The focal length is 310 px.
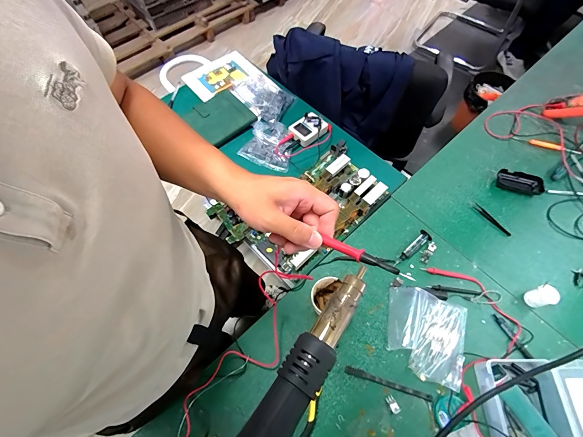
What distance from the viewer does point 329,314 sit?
0.886 ft

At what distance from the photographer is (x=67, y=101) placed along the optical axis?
0.223 metres

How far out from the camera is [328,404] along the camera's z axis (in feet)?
1.927

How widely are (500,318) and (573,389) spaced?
0.511ft

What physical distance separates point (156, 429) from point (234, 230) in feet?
2.514

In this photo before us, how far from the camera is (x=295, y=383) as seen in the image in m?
0.238

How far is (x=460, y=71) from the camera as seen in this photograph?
2.116 meters

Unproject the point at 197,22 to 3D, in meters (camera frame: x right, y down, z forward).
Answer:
(-0.646, -1.353, 2.151)

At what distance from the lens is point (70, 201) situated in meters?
0.225

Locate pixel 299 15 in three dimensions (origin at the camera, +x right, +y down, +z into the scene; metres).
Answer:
(0.060, -1.604, 2.468)

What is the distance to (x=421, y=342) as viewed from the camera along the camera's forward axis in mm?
638

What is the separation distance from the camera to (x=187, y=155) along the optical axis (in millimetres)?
371

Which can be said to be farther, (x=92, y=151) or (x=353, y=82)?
(x=353, y=82)

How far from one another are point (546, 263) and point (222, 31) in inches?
93.65

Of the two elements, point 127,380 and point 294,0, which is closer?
point 127,380

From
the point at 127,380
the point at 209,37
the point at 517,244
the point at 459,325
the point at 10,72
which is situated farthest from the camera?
the point at 209,37

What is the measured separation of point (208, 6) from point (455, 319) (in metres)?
2.535

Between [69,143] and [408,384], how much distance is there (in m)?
0.655

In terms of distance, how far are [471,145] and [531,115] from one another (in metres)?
0.245

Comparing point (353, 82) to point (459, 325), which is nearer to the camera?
point (459, 325)

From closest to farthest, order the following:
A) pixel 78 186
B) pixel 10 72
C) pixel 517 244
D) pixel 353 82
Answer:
pixel 10 72 < pixel 78 186 < pixel 517 244 < pixel 353 82

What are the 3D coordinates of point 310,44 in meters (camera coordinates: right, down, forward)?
(0.054, -0.482, 0.864)

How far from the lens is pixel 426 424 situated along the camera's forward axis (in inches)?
22.69
